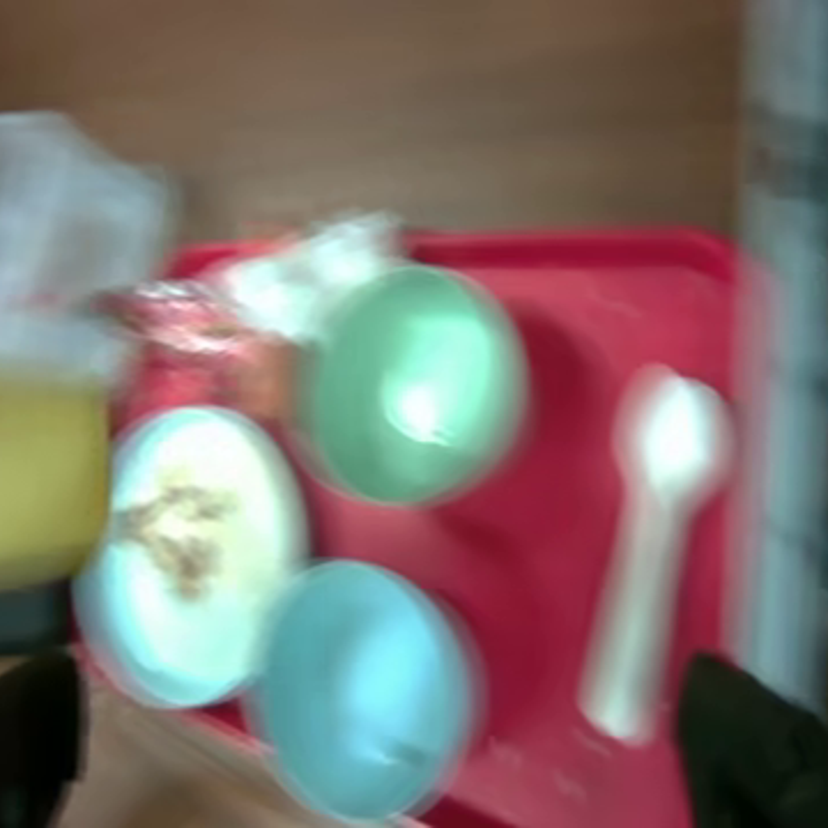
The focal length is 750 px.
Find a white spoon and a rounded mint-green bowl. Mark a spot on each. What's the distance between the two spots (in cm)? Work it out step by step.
White spoon: at (672, 428), depth ≈ 32.5 cm
Rounded mint-green bowl: at (412, 378), depth ≈ 41.3 cm
Gap in the image plane ≈ 11.3 cm
Depth gap = 41.3 - 32.5 = 8.8 cm
Total distance = √(gap in the image plane² + depth gap²) = √(11.3² + 8.8²) = 14.3 cm
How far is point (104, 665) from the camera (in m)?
0.511
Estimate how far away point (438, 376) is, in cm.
40.4
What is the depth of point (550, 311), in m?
0.377
